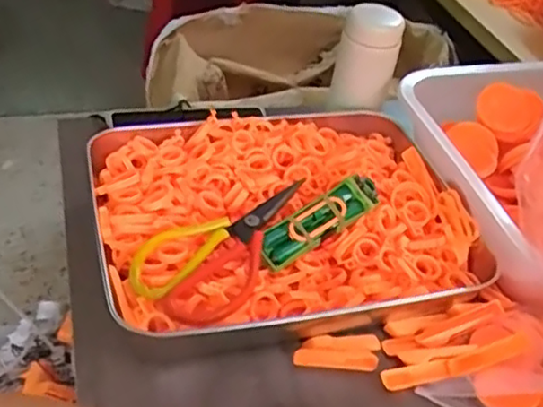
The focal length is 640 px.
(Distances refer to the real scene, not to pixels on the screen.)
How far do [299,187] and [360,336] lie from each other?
13.5cm

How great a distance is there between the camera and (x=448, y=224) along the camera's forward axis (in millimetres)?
547

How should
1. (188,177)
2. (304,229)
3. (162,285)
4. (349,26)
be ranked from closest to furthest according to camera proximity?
(162,285) < (304,229) < (188,177) < (349,26)

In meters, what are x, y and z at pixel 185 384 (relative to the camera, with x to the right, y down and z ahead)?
(-0.063, 0.132, 0.467)

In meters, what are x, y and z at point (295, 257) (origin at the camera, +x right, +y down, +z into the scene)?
(0.019, 0.043, 0.506)

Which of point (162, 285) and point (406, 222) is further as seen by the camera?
point (406, 222)

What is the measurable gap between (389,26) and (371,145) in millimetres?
124

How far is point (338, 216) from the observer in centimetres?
51.6

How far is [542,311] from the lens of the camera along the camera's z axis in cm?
51.8

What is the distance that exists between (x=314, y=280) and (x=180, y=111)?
25.8 cm

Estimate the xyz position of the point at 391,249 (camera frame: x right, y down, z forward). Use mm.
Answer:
(99, 38, 525)

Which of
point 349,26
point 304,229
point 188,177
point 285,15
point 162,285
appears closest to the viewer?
point 162,285

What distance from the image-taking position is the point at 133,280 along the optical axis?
0.46 meters

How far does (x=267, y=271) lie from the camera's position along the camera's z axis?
0.49 meters

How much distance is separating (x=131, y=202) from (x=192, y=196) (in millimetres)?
50

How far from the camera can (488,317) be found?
1.596ft

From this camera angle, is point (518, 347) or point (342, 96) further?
point (342, 96)

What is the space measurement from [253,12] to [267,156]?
56.4 centimetres

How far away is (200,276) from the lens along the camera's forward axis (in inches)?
18.06

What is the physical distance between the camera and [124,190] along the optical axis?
539 millimetres

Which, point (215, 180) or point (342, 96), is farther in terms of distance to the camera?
point (342, 96)

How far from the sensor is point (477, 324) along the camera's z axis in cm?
48.9

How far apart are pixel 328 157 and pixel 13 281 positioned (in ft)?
3.77
